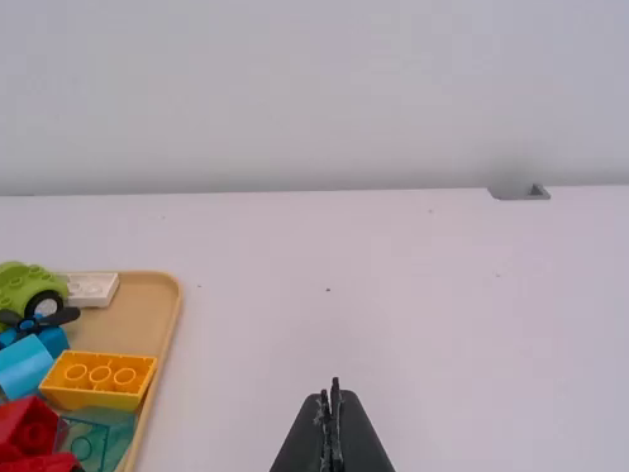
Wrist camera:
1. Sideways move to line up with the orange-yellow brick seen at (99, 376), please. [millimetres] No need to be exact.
139mm left
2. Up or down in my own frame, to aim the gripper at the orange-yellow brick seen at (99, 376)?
down
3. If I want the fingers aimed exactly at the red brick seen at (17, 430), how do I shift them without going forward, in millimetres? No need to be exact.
165mm left / 136mm down
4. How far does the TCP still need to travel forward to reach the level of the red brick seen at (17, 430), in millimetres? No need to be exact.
123mm
